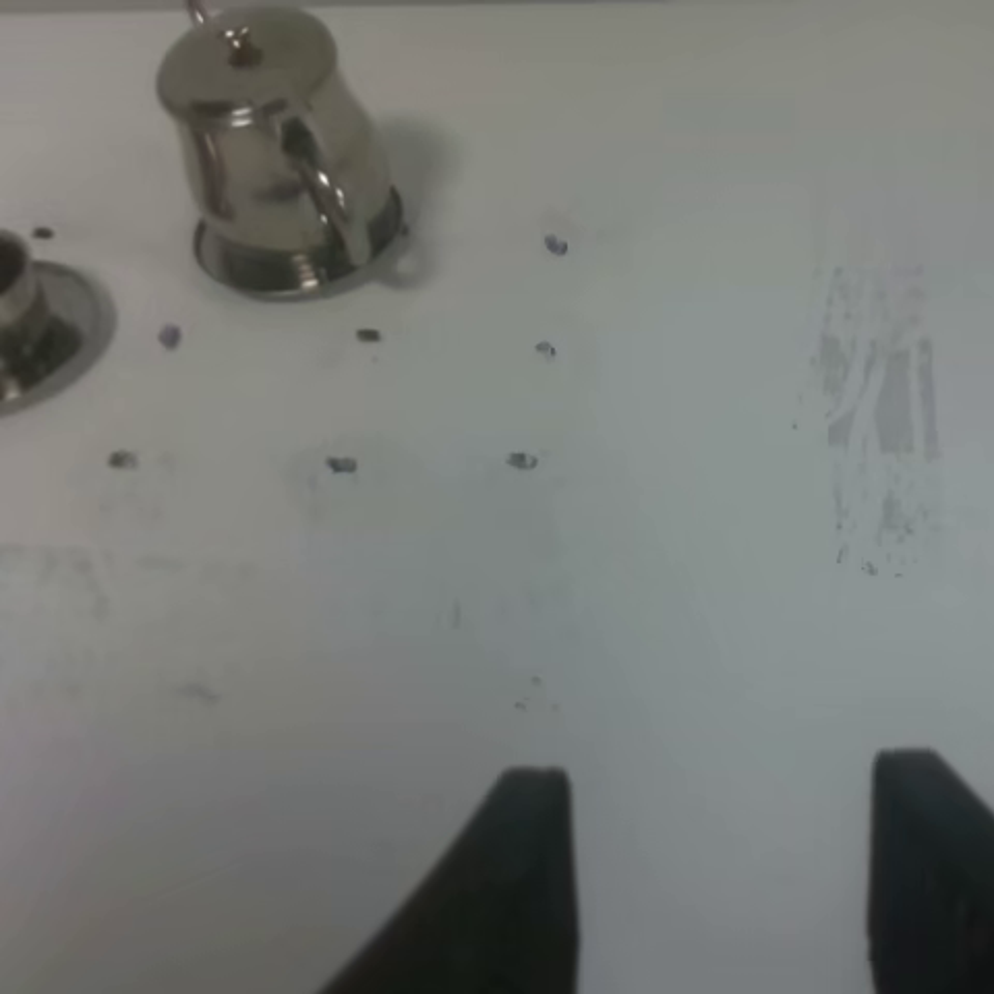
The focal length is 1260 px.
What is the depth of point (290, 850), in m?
0.391
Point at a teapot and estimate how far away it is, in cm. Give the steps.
Pixel: (268, 168)
Opposite edges: (185, 164), (369, 121)
Apparent size = sqrt((369 - 185)^2 + (164 - 121)^2) = 189 px
Physical size: about 7.7 cm
Depth = focal length * physical size / apparent size = 1260 * 7.7 / 189 = 51.3 cm
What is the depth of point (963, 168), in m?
0.584
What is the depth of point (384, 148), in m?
0.616
